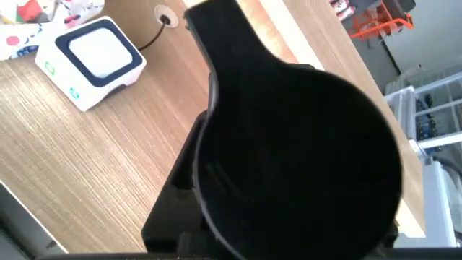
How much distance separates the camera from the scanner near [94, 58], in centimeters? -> 32.5 cm.
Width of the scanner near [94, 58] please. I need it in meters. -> 0.122 m.
